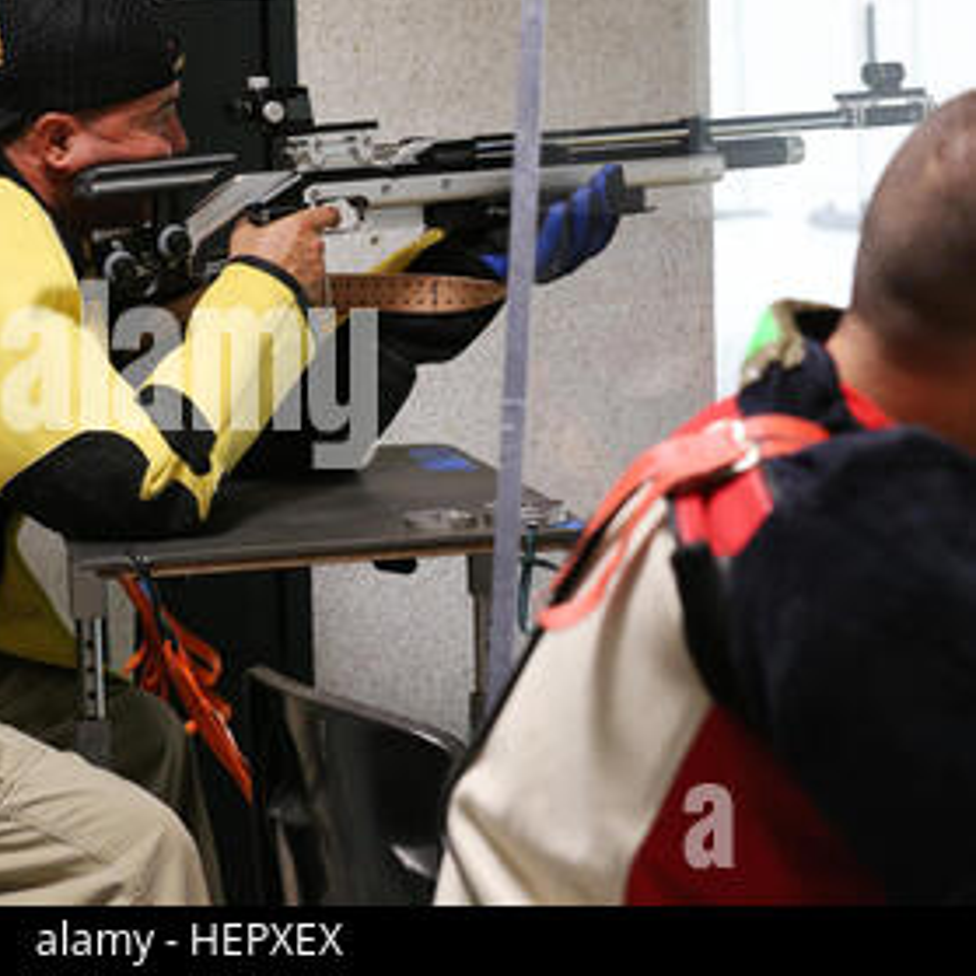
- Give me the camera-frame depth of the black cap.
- 328 cm
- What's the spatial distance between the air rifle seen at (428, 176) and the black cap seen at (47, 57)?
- 41 cm
